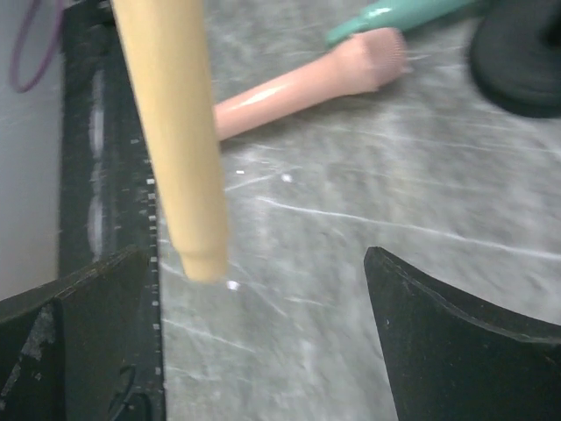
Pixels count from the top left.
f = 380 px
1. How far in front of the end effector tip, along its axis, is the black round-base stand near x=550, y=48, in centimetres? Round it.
20
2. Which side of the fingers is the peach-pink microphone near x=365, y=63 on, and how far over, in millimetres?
right by 82
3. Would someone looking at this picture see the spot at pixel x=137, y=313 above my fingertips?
no
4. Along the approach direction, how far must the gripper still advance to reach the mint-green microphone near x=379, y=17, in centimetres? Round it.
25
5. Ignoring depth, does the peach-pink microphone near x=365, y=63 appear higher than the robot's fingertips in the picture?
yes
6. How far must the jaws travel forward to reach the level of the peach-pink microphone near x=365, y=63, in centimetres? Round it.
20
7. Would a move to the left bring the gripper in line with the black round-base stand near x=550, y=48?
no
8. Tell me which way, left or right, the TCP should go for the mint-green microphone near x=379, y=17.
right
